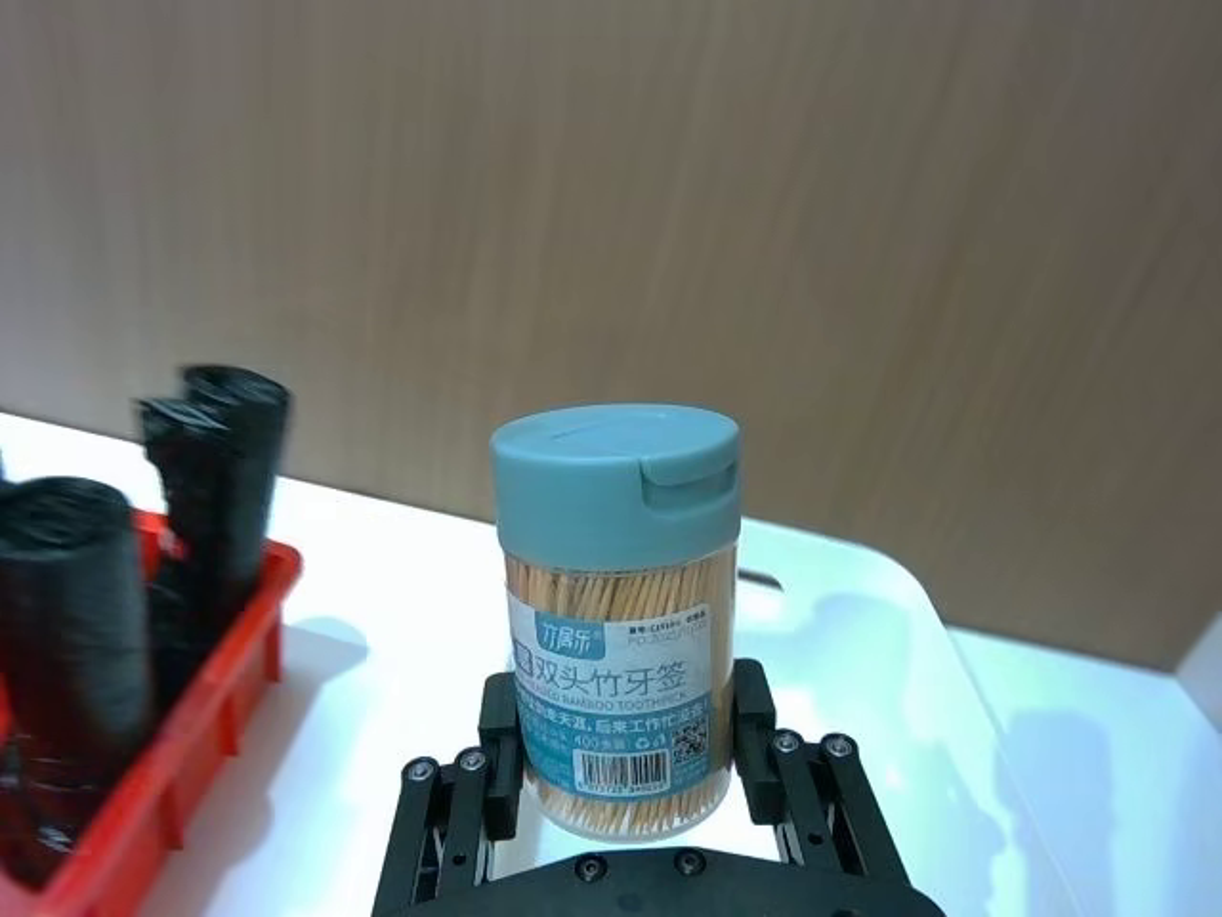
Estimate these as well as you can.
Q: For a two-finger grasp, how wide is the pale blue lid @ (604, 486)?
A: The pale blue lid @ (604, 486): about 40 millimeters.
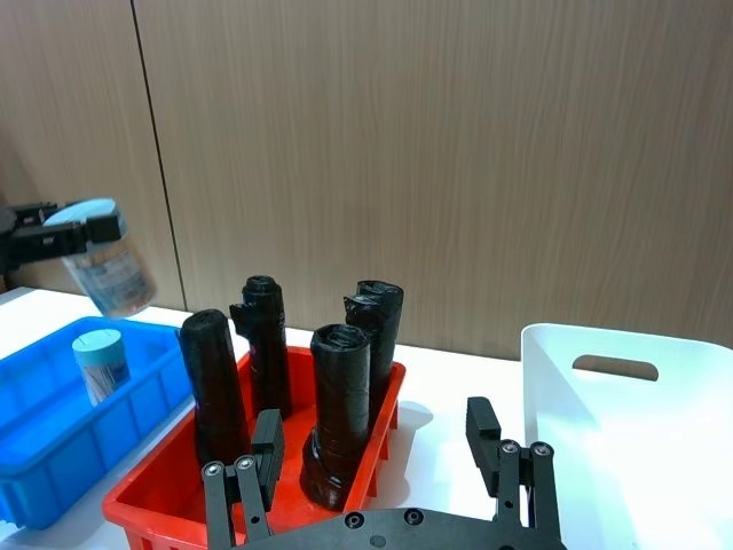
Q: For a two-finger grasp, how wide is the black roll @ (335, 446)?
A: The black roll @ (335, 446): about 41 millimeters.
